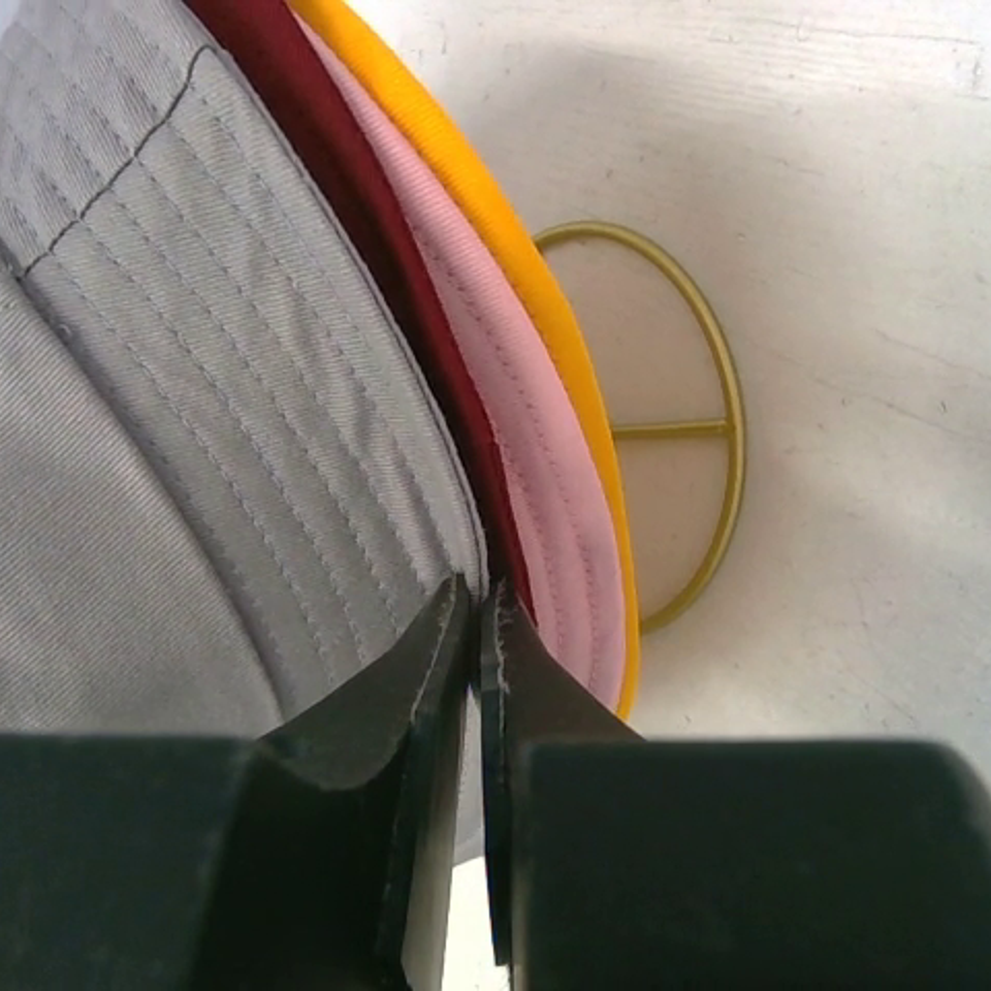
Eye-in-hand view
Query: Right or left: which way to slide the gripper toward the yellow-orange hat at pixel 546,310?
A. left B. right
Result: B.
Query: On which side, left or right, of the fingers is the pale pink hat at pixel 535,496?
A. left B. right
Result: B.
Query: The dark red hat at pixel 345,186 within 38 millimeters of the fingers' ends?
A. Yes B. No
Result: B.
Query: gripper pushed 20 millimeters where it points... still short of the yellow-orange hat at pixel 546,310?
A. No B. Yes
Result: B.
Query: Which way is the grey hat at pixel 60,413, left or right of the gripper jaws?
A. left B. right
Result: A.
